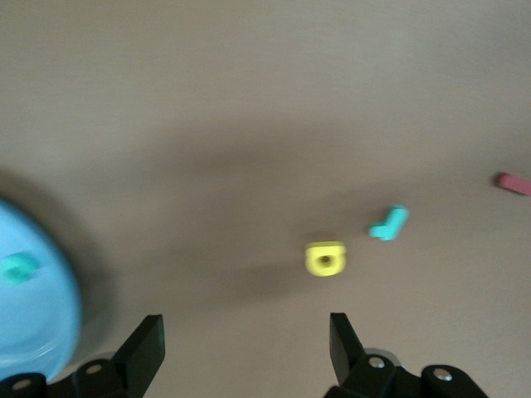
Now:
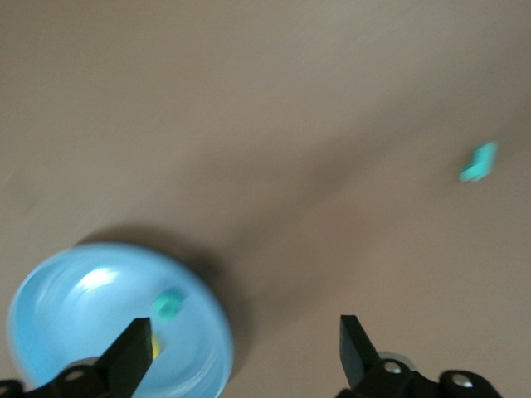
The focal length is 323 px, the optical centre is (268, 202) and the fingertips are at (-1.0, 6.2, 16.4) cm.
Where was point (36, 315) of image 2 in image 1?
out of view
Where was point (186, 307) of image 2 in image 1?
[39, 277]
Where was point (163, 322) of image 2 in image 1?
[7, 283]
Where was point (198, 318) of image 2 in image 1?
[51, 293]
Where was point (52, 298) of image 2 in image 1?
out of view
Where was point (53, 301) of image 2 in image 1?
out of view
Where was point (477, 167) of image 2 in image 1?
[386, 229]
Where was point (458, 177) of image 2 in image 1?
[368, 230]
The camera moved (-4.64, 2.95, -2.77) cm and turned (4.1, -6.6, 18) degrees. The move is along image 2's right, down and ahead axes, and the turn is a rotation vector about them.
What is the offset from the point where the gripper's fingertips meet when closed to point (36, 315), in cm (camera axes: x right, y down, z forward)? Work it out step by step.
Same point in image 1: out of view, so can't triangulate
Depth by eye ≈ 29.1 cm
Right of the camera ≈ -21.1 cm
Down from the camera ≈ 10.3 cm
Offset = (right, down, depth) - fingertips = (-21.1, 10.3, 29.1) - (-1.0, 6.2, 16.4) = (-20.1, 4.1, 12.7) cm
If I closed now, would that point be between the fingertips? no
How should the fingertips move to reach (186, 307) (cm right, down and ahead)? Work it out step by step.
Same point in image 1: (39, 277)
Lens distortion: small
Corrected for the turn = (39, 277) rotated by (-4.1, 6.6, -18) degrees = (121, 355)
Disparity in x = 121 - 186 = -65 px
Pixels from centre = 121 - 268 = -147 px
Depth = (focal length * move right - pixels from centre * move ahead) / disparity = (323 * (-4.64) - (-147) * (-2.77)) / (-65) = (-1498.72 - 407.19) / (-65) = -1905.91 / (-65) = 29.3 cm
Right of the camera = (x - centre x) * depth / focal length = (186 - 268) * 29.3 / 323 = -7.4 cm
Down from the camera = (y - centre y) * depth / focal length = (307 - 202) * 29.3 / 323 = 9.5 cm
Offset = (right, down, depth) - fingertips = (-7.4, 9.5, 29.3) - (-1.0, 6.2, 16.4) = (-6.4, 3.3, 12.9) cm
If I closed now, would that point be between the fingertips? no
